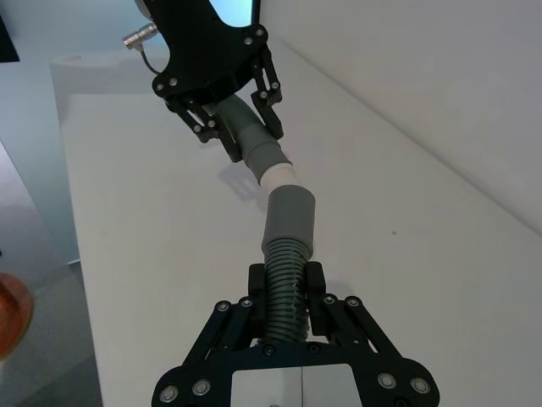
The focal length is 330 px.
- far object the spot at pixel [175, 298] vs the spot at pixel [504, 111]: The spot at pixel [504, 111].
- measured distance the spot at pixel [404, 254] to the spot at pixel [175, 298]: 239 millimeters.
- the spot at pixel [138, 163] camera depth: 417 millimeters.
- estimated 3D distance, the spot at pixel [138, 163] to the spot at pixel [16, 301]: 1028 millimeters.
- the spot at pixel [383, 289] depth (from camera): 326 millimeters.
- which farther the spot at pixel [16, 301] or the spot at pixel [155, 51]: The spot at pixel [16, 301].
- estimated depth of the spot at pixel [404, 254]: 360 millimeters.
